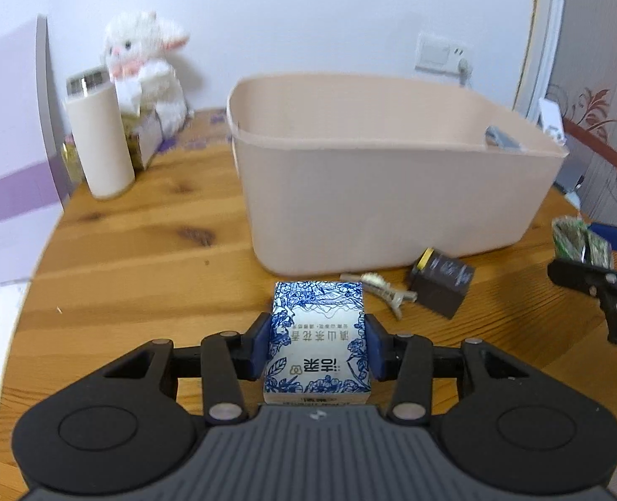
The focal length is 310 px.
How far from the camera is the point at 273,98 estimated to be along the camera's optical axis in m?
0.312

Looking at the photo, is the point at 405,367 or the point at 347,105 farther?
the point at 347,105

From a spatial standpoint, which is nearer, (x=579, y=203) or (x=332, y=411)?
(x=332, y=411)

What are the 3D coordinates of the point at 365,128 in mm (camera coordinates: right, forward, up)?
(70, 361, 150)

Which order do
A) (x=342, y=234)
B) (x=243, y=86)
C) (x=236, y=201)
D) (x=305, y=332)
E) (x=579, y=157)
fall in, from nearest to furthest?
1. (x=305, y=332)
2. (x=342, y=234)
3. (x=243, y=86)
4. (x=236, y=201)
5. (x=579, y=157)

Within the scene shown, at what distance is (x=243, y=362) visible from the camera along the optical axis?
0.328 ft

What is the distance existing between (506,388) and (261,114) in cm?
33.2

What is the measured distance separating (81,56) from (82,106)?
33.1cm

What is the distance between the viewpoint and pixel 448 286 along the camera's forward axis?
0.207 m

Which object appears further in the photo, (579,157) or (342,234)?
(579,157)

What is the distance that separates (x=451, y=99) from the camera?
34.4cm

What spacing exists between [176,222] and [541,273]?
38.2cm

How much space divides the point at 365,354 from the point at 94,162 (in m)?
0.357

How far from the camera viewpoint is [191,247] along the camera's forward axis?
10.74 inches

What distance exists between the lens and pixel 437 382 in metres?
0.181

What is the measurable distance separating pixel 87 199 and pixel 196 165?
0.520 feet

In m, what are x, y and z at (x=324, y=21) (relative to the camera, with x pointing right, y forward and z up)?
(0.027, 0.503, 0.457)

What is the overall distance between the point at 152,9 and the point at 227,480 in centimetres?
65.9

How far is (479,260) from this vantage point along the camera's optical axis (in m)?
0.271

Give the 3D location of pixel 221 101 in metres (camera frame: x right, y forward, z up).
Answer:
(-0.179, 0.571, 0.303)

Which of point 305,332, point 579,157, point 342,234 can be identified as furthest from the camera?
point 579,157

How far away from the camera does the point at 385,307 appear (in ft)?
0.754

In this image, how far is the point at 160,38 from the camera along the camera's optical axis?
1.247 feet
